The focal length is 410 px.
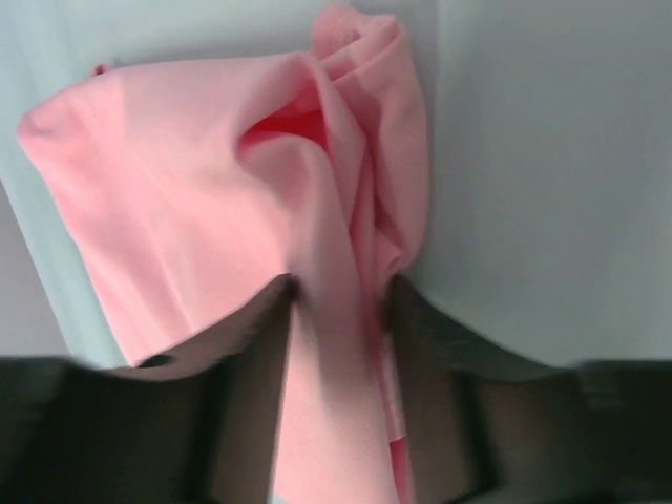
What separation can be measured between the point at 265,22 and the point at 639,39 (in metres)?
0.142

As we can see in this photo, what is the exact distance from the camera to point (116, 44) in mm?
256

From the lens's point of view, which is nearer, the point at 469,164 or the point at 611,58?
the point at 611,58

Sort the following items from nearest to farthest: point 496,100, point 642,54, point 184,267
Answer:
point 642,54 < point 496,100 < point 184,267

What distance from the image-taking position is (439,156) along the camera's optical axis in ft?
0.467

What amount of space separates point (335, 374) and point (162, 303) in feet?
0.450

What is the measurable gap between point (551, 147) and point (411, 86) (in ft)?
0.168

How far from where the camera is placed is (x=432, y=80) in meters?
0.137

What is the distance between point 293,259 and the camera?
0.157m

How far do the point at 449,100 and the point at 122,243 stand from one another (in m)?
0.214

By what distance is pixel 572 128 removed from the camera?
0.375 ft

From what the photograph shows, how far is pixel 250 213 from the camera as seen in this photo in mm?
170

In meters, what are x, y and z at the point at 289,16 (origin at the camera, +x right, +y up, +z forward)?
(-0.019, 0.100, 0.169)

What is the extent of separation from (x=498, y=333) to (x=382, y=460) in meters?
0.066

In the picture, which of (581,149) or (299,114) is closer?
(581,149)

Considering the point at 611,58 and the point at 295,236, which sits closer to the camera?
the point at 611,58

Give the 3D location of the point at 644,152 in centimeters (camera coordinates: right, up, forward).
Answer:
(8.3, 2.7, 10.5)

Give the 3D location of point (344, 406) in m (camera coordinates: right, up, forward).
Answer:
(0.004, -0.059, 0.155)

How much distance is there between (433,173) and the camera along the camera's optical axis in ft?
0.472

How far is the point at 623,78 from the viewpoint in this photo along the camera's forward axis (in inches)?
4.10

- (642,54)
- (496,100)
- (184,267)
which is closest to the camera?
(642,54)

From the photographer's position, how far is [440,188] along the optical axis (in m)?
0.146

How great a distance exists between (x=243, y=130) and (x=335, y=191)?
0.043 meters
